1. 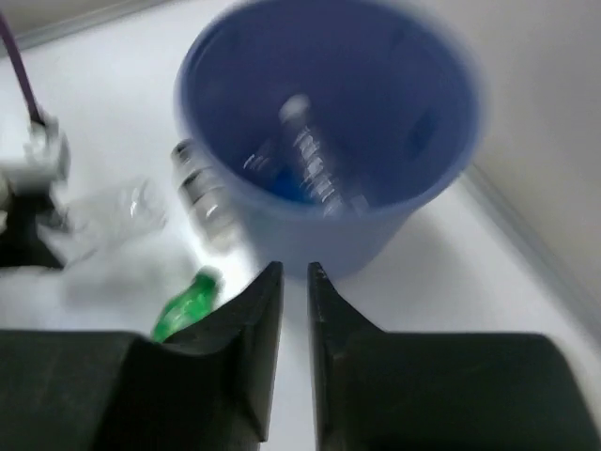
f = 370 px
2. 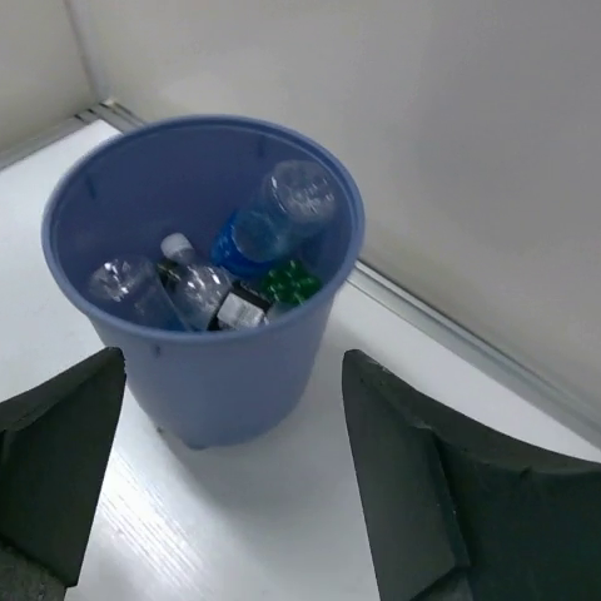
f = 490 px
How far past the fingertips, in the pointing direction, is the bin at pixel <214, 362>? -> 102 millimetres
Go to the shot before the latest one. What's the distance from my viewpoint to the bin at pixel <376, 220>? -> 276 millimetres
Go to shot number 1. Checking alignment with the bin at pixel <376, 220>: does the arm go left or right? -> right
